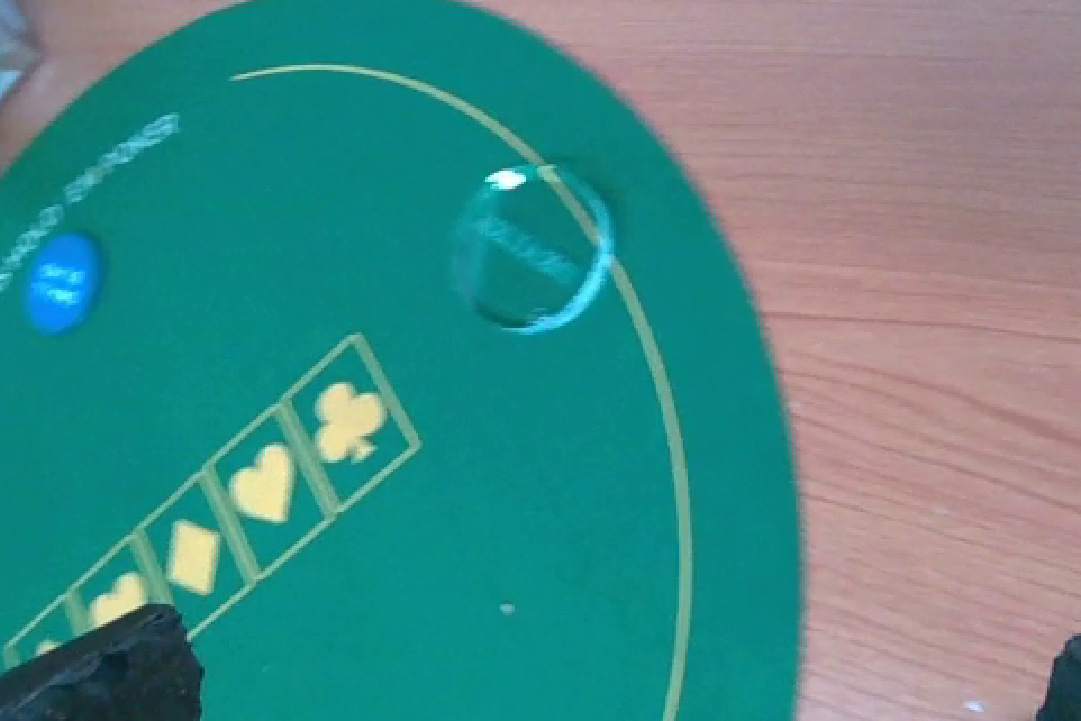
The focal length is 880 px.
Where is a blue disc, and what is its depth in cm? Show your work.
Position in the image: (64, 281)
Opposite edges: (64, 234), (64, 331)
Size in pixels = 331 - 234 = 97 px
Actual size ~ 4.7 cm
Depth = focal length * actual size / size in pixels = 880 * 4.7 / 97 = 42.6 cm
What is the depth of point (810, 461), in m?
0.269
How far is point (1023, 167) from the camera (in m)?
0.260
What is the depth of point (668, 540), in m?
0.280
